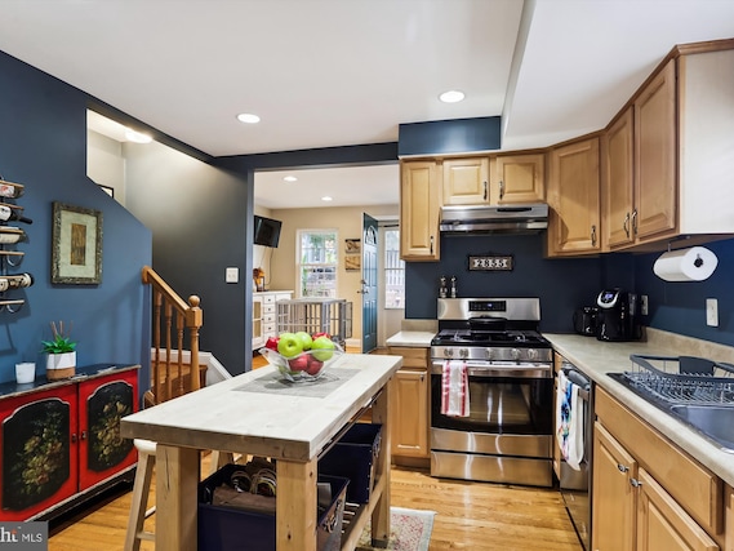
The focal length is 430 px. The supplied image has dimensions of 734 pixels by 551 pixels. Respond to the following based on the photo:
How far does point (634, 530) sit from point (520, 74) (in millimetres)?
1857

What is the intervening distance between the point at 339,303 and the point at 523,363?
4667 millimetres

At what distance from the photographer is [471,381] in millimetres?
2760

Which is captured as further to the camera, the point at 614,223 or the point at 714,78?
the point at 614,223

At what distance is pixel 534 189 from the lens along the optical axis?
118 inches

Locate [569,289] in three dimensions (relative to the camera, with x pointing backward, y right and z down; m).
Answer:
(-3.26, 1.56, 0.11)

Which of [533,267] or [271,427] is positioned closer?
[271,427]

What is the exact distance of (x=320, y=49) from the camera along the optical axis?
7.19 feet

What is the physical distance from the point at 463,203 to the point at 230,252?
2226 millimetres

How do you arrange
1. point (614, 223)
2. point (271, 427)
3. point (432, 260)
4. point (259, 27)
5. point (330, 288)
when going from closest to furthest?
point (271, 427) < point (259, 27) < point (614, 223) < point (432, 260) < point (330, 288)

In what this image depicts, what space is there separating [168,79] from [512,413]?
116 inches

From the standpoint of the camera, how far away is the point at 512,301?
3320mm

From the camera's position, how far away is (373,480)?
75.1 inches

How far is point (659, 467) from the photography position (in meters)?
1.23

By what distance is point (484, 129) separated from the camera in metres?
3.07

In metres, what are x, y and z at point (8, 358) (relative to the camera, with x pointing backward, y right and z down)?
(-2.29, -1.91, 0.44)

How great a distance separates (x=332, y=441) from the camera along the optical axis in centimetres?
144

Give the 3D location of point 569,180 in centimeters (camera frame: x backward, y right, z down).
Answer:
(-285, 136, -64)

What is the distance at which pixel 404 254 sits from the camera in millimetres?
3229

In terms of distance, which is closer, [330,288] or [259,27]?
[259,27]

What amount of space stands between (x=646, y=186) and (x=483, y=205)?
46.5 inches

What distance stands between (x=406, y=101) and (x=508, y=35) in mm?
856

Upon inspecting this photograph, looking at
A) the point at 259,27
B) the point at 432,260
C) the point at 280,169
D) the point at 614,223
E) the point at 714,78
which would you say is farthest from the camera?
the point at 280,169
